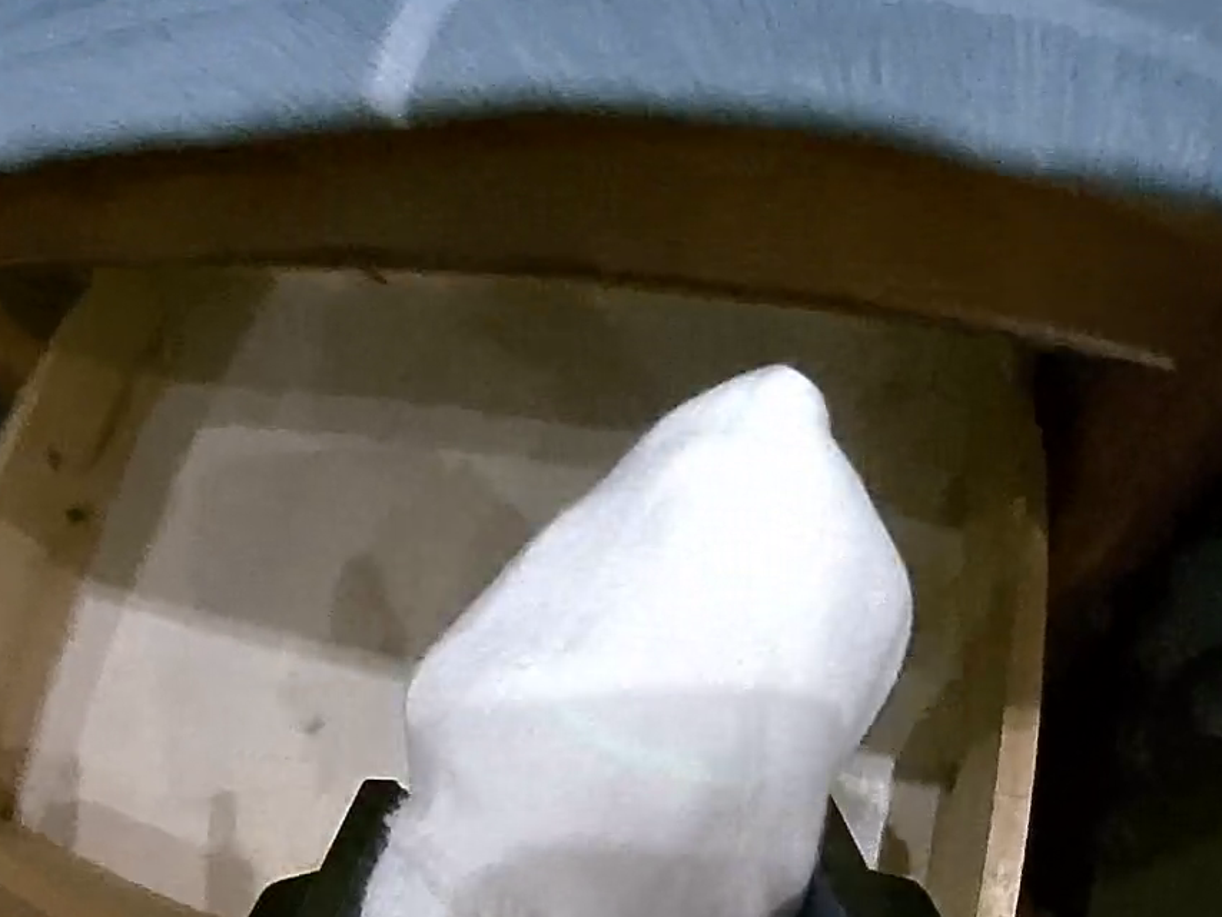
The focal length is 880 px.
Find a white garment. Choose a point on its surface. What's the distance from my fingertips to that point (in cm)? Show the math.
Where the fingertips would meet: pixel (600, 817), depth ≈ 12.9 cm
White garment: pixel (633, 730), depth ≈ 8.9 cm
Forward = object depth - fingertip depth = 8.9 - 12.9 = -4.0 cm
Right of the fingertips ≈ 0.3 cm
Down from the fingertips ≈ -2.1 cm
Straight-line distance = √(forward² + right² + down²) = √((-4.0)² + 0.3² + (-2.1)²) = 4.5 cm
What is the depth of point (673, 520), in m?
0.095
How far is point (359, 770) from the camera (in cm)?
29.0
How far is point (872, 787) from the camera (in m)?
0.265
